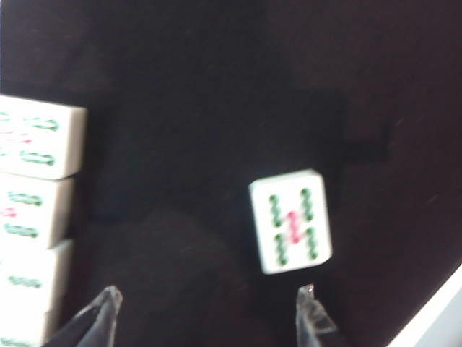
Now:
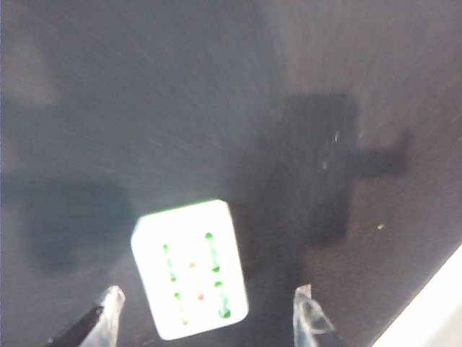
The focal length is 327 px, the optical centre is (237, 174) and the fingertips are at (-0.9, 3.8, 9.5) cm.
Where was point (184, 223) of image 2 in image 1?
[287, 182]
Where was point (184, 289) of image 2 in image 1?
[284, 233]
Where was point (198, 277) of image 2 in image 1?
[295, 224]
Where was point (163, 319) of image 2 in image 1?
[268, 256]
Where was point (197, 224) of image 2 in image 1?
[297, 184]
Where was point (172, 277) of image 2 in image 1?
[276, 223]
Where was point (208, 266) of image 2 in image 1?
[303, 216]
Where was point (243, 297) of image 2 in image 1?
[328, 243]
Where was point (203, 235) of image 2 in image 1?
[301, 192]
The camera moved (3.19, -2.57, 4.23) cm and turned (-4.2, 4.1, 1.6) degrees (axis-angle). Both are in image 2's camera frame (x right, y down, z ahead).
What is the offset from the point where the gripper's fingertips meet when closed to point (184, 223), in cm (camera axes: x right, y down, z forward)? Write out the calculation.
In image 1: (287, 182)
Lens distortion: small
With the camera's turn undone = (287, 182) rotated by (4.2, -4.1, -1.6) degrees = (263, 157)
Shift in x = 263 - 184 = 79 px
Pixels from centre = 263 - 237 = 26 px
Depth = (focal length * move right - pixels from centre * move ahead) / shift = (327 * 3.19 - 26 * 4.23) / 79 = (1043.13 - 109.98) / 79 = 933.15 / 79 = 11.8 cm
Right of the camera = (x - centre x) * depth / focal length = (184 - 237) * 11.8 / 327 = -1.9 cm
Down from the camera = (y - centre y) * depth / focal length = (223 - 174) * 11.8 / 327 = 1.8 cm
From the fingertips = (right, down, depth) - fingertips = (-1.9, 1.8, 11.8) - (-0.9, 3.8, 9.5) = (-1.0, -2.0, 2.3) cm
Would the fingertips close on that exact spot? no
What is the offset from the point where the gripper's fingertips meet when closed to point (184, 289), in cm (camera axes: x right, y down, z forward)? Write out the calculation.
In image 1: (284, 233)
Lens distortion: small
With the camera's turn undone = (284, 233) rotated by (4.2, -4.1, -1.6) degrees = (261, 207)
Shift in y = 207 - 289 = -82 px
Pixels from centre = 207 - 174 = 33 px
Depth = (focal length * move down - pixels from centre * move ahead) / shift = (327 * (-2.57) - 33 * 4.23) / (-82) = (-840.39 - 139.59) / (-82) = -979.98 / (-82) = 12.0 cm
Right of the camera = (x - centre x) * depth / focal length = (184 - 237) * 12.0 / 327 = -1.9 cm
Down from the camera = (y - centre y) * depth / focal length = (289 - 174) * 12.0 / 327 = 4.2 cm
From the fingertips = (right, down, depth) - fingertips = (-1.9, 4.2, 12.0) - (-0.9, 3.8, 9.5) = (-1.0, 0.4, 2.5) cm
Would the fingertips close on that exact spot? no
